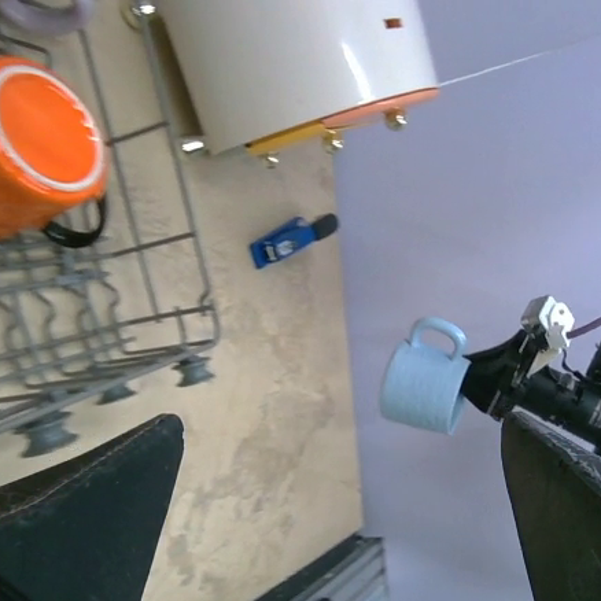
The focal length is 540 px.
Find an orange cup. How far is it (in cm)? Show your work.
Pixel: (14, 144)
Edges: (16, 58), (16, 232)
Span in pixels = 232 - 58 = 174 px
True span ≈ 9.7 cm
Distance = focal length * true span / span in pixels = 540 * 9.7 / 174 = 30.1 cm
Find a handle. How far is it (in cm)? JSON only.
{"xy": [432, 323], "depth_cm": 62.1}
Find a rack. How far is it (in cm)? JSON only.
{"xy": [39, 328], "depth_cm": 37.8}
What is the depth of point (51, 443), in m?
0.287
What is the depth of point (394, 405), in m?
0.614
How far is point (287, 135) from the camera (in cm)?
46.3
